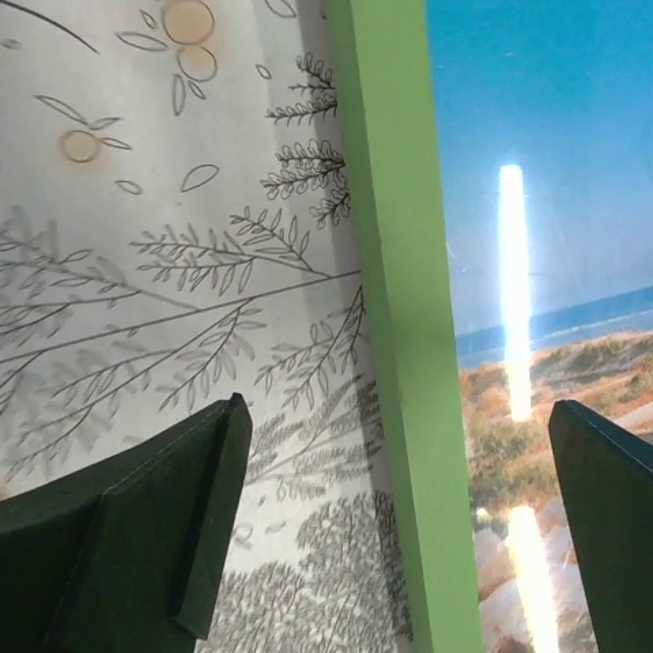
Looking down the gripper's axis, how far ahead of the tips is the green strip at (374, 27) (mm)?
approximately 71 mm
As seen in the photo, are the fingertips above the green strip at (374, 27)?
no
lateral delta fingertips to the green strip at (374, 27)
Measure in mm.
left 6 mm
